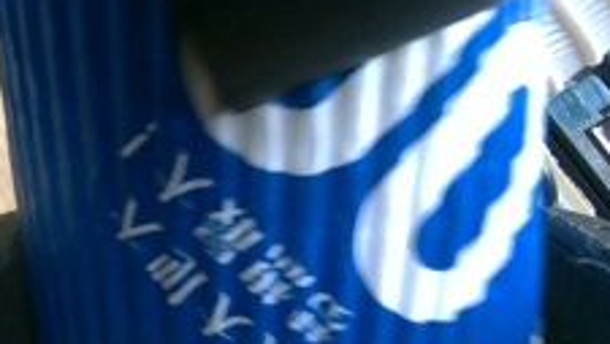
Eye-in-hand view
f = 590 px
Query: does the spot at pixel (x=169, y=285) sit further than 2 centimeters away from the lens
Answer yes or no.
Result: yes
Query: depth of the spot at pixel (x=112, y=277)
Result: about 5.5 centimeters
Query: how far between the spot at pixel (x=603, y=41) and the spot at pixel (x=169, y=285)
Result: about 20.1 centimeters
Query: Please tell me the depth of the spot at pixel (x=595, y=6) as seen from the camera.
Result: about 20.0 centimeters
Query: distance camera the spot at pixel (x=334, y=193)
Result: about 4.9 centimeters
